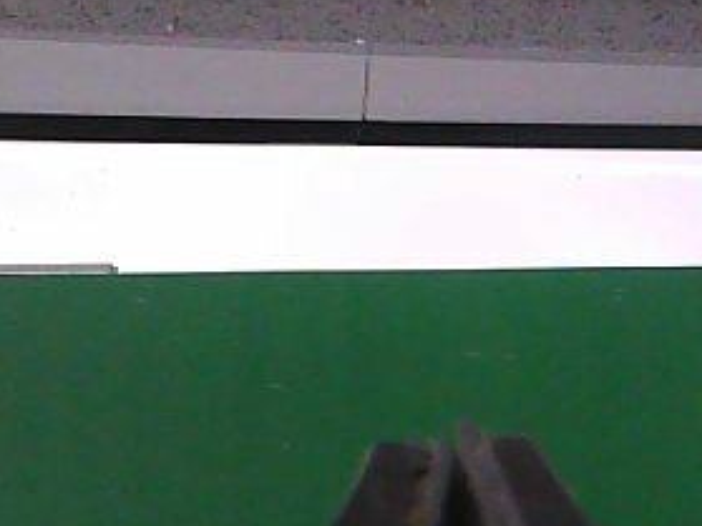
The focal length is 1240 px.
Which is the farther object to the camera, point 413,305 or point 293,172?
point 293,172

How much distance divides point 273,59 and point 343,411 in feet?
0.85

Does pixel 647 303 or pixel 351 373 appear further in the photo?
pixel 647 303

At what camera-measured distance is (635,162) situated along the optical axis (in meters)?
0.61

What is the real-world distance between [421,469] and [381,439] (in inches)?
10.16

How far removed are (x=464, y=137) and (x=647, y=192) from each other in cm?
9.5

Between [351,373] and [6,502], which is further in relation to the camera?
[351,373]

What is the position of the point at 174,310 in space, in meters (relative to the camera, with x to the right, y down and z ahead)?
(-0.055, 0.015, 0.397)

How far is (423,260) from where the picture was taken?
53.9 cm

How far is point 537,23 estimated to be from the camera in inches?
22.28

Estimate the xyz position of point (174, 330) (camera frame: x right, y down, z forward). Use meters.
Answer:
(-0.054, 0.021, 0.389)

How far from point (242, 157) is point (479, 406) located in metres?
0.26

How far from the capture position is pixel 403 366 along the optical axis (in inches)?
15.05

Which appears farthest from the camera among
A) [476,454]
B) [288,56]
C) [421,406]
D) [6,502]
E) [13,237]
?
[288,56]

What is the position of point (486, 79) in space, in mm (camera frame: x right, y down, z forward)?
(66, -89, 593)

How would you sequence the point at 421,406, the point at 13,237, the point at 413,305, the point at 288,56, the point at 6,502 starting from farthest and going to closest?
the point at 288,56 → the point at 13,237 → the point at 413,305 → the point at 421,406 → the point at 6,502

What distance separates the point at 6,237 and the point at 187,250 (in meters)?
0.07

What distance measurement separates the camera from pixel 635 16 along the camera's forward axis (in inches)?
22.29

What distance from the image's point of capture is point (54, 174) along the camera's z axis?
572 mm

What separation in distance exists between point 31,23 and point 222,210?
0.12m

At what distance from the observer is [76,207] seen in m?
0.55

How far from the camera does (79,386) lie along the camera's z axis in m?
0.37

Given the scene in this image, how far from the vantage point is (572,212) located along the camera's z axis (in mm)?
572
